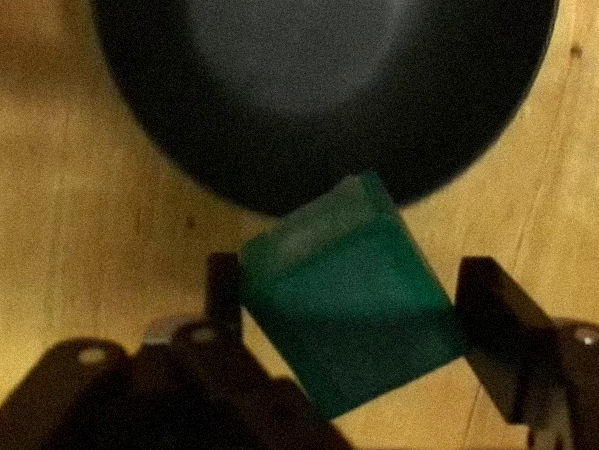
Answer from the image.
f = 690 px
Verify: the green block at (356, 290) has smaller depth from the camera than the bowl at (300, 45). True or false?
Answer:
true
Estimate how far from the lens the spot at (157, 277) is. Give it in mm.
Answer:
I'd say 337 mm.
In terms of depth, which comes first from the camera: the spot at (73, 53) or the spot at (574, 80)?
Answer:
The spot at (73, 53) sits closer.
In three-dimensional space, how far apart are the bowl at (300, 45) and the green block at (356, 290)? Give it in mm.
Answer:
Roughly 203 mm in a straight line.
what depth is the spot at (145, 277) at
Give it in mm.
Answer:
It's 336 mm away.
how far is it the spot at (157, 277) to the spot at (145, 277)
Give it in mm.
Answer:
It comes to 6 mm.
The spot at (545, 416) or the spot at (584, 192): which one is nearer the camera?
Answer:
the spot at (545, 416)
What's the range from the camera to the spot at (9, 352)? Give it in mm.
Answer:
325 mm from the camera.
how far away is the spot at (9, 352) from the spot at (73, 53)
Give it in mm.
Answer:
Just about 147 mm.
